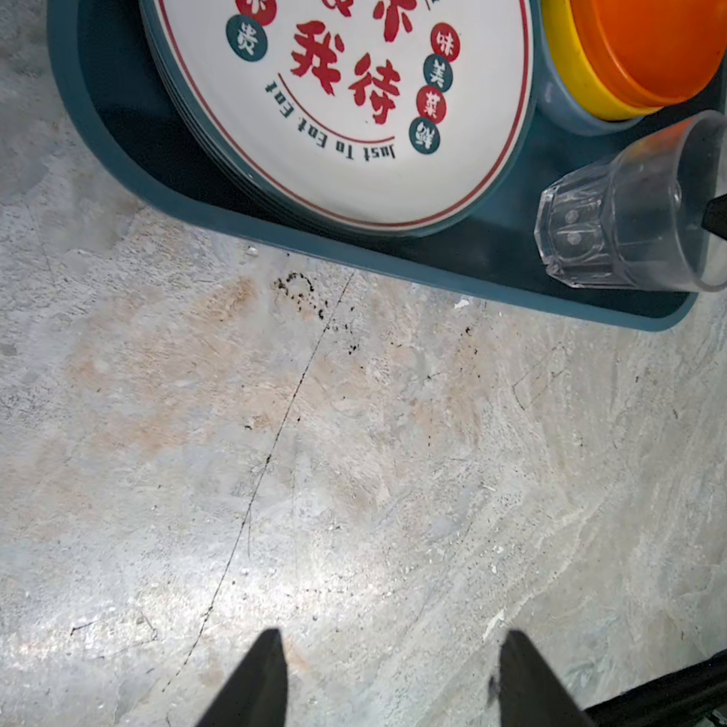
aim check on the white printed plate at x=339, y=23, tolerance 5 centimetres
Answer:
no
Do I correct left or right to get aligned with the yellow bowl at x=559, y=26?
Answer:
Right, judging by the image.
To aim straight at the yellow bowl, how far up or down in the tool frame should the gripper travel?
Answer:
11.7 centimetres up in the tool frame.
if the hand moves 48 centimetres straight ahead, does it still fall short of the yellow bowl
Answer:
no
